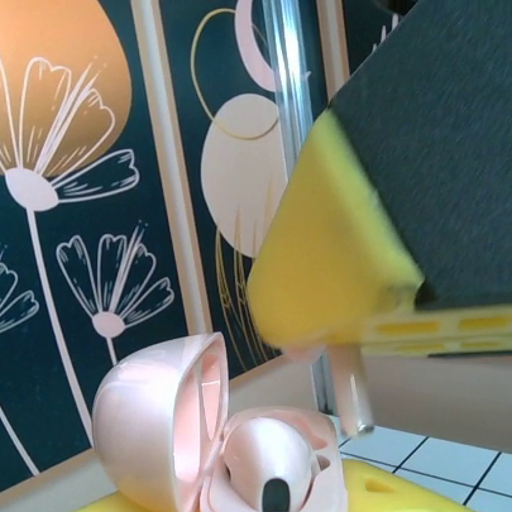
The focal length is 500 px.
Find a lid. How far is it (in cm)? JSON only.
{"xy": [161, 401], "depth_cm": 7.2}
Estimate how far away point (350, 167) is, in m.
0.073
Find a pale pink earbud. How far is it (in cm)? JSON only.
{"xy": [271, 462], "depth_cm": 7.2}
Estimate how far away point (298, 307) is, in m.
0.085
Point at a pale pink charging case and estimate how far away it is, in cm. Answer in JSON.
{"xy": [161, 430], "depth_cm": 7.0}
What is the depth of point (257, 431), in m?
0.076
